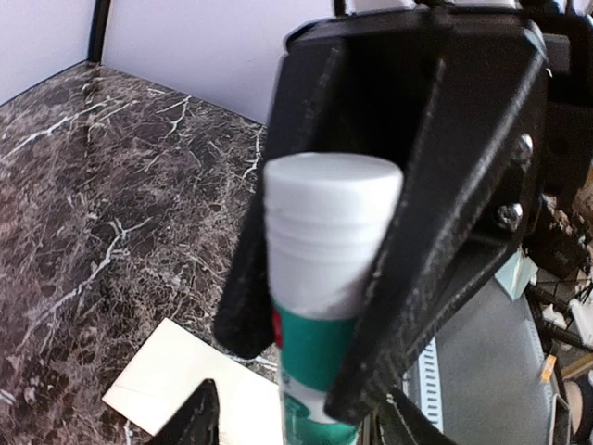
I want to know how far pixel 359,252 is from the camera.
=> About 4.7 cm.
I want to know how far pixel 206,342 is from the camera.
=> About 30.4 cm.
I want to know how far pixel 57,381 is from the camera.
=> About 21.0 cm.
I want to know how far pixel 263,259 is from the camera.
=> About 6.3 cm.
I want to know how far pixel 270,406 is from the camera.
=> About 28.0 cm.
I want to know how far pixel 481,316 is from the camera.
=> About 50.8 cm.
